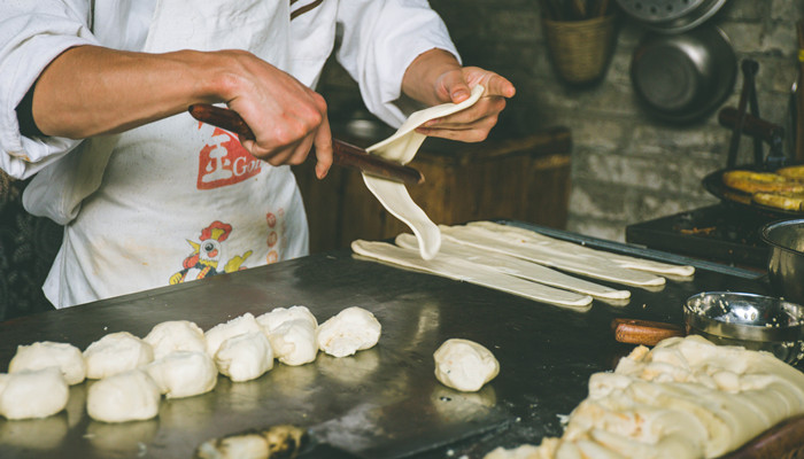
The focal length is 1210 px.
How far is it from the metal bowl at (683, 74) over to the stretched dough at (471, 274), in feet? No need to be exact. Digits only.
3

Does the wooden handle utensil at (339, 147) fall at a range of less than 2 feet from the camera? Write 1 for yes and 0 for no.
0

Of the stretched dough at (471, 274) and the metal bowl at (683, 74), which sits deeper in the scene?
metal bowl

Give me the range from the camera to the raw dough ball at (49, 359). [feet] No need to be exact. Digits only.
3

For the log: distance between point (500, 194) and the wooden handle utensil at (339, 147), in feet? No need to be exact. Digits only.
4

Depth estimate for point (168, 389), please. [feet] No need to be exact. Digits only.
3

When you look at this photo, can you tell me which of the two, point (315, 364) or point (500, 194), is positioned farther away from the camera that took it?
point (500, 194)

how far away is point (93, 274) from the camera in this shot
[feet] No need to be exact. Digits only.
5

